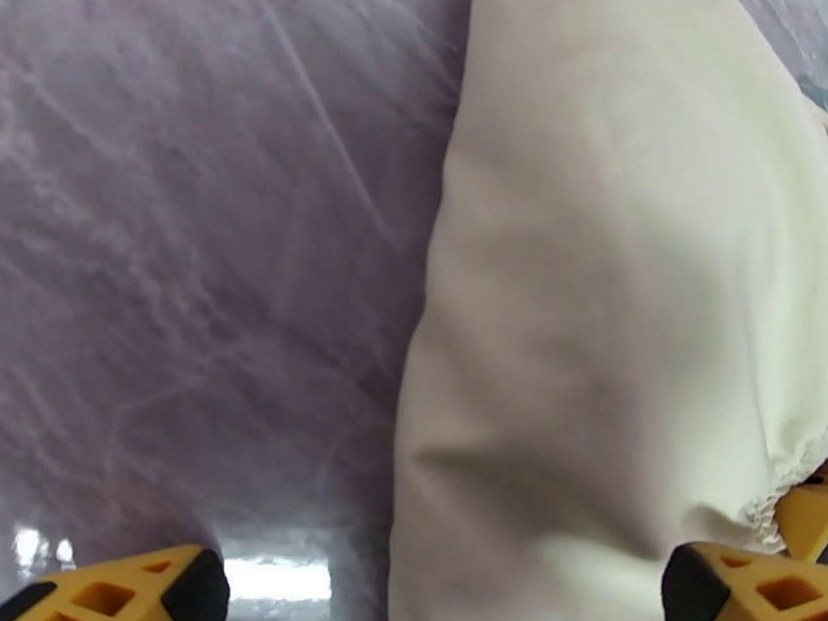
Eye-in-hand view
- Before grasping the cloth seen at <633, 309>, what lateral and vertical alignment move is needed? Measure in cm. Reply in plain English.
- I'd say 3.2 centimeters to the right and 4.5 centimeters up.
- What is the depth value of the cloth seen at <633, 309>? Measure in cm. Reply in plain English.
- It's 9.0 centimeters away.
